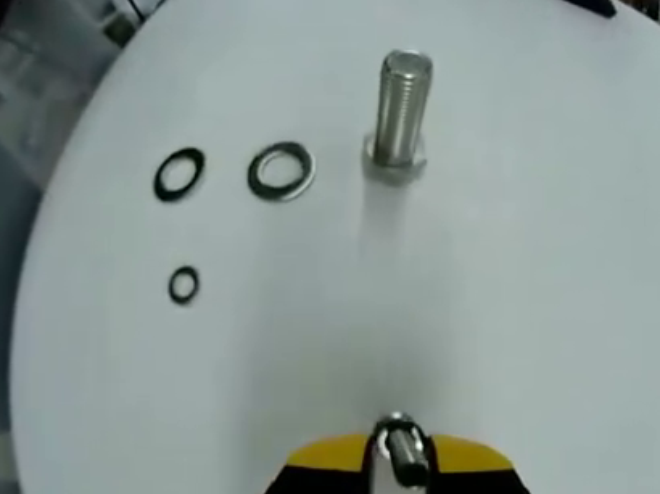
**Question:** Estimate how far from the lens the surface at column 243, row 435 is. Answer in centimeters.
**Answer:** 12.9

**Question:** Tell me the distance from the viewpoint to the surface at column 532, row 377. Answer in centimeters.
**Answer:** 12.5

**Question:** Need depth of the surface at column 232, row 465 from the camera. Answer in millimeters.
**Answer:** 125

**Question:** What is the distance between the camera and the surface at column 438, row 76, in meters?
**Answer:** 0.190

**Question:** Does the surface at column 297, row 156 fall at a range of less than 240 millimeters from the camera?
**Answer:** yes

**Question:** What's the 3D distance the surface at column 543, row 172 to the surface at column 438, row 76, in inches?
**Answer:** 3.5

